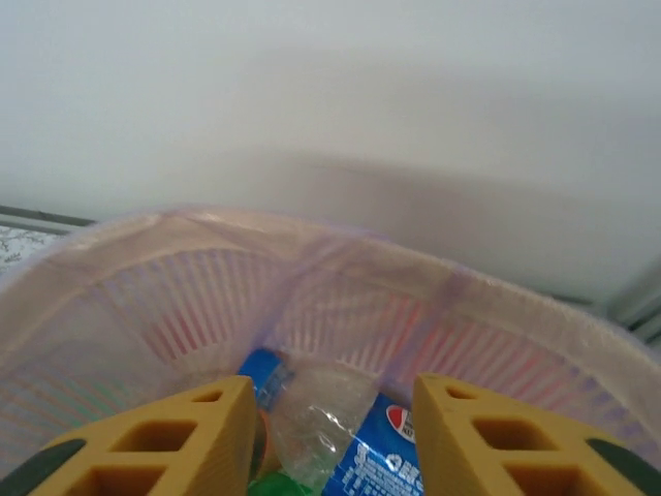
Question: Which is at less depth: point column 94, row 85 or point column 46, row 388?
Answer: Point column 46, row 388

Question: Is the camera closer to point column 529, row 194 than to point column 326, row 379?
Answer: No

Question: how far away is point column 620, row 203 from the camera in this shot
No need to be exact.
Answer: About 41 cm

